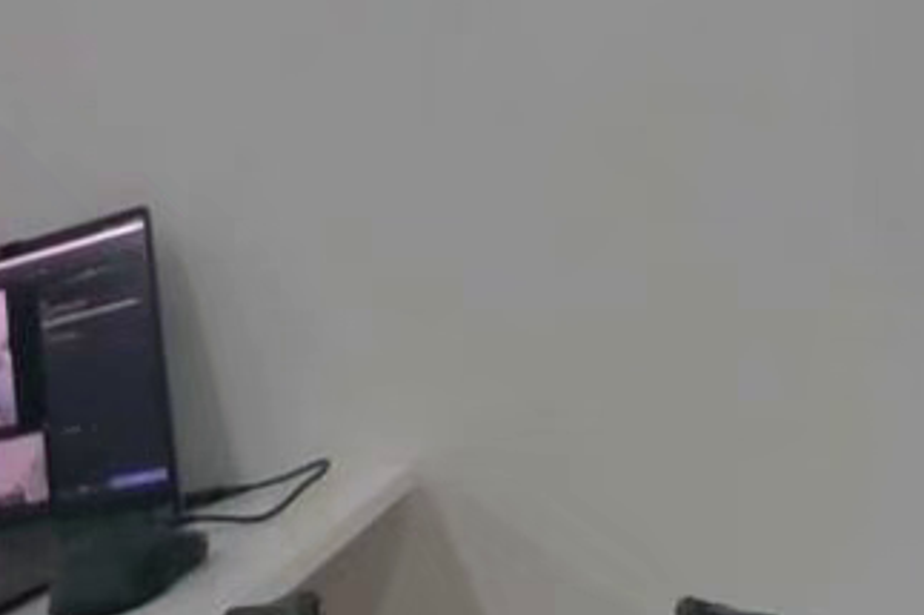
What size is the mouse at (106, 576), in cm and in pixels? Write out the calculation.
Real span ≈ 8.8 cm
Edge pixels: (49, 591), (205, 552)
Span in the image = sqrt((205 - 49)^2 + (591 - 552)^2) = 161 px
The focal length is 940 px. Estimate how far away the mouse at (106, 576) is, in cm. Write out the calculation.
Distance = focal length * real span / span in the image = 940 * 8.8 / 161 = 51.4 cm
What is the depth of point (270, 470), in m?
0.787
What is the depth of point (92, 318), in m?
0.766
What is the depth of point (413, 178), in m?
0.726
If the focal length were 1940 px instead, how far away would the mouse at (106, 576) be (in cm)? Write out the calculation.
Distance = focal length * real span / span in the image = 1940 * 8.8 / 161 = 106.0 cm
